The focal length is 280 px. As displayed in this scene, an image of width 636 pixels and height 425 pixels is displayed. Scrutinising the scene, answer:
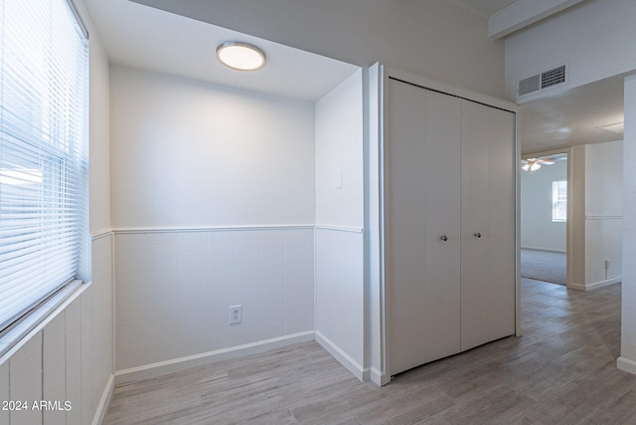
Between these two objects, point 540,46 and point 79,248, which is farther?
point 540,46

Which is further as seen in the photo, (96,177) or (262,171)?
(262,171)

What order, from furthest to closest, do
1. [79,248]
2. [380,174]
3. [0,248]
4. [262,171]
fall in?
[262,171]
[380,174]
[79,248]
[0,248]

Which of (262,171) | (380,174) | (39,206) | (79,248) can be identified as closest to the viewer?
(39,206)

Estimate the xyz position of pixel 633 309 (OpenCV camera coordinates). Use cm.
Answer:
(226, 69, 202)

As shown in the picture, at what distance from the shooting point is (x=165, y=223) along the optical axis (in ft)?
6.56

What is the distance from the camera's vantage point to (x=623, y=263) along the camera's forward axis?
210 cm

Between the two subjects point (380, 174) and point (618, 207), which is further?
point (618, 207)

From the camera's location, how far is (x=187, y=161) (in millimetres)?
2064

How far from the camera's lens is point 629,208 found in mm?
2035

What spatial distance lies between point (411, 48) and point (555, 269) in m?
5.67

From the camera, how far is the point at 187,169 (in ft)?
6.77

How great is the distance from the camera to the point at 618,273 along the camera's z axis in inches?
177

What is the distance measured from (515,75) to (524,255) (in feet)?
20.3

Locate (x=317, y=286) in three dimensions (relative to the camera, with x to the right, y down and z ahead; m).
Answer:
(0.00, 0.65, 2.48)

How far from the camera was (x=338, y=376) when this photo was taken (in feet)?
6.47

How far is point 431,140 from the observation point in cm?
208

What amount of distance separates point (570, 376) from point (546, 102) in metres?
2.21

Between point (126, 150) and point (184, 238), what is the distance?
70 cm

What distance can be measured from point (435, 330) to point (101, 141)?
2.57 meters

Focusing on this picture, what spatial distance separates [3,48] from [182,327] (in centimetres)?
182

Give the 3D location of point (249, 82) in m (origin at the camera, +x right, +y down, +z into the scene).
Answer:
(-0.51, -0.98, 2.12)

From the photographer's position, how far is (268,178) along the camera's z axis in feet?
7.68
